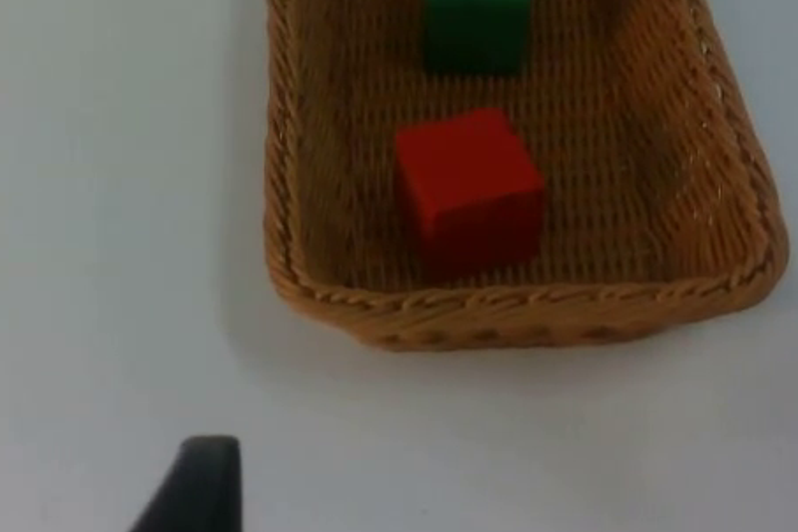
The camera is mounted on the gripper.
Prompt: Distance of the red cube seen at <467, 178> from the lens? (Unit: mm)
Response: ~442 mm

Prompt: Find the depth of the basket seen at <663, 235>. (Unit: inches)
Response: ~18.6 in

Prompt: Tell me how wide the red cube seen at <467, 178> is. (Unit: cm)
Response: ~6.1 cm

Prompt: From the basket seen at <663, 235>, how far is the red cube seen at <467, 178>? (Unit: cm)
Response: ~9.8 cm

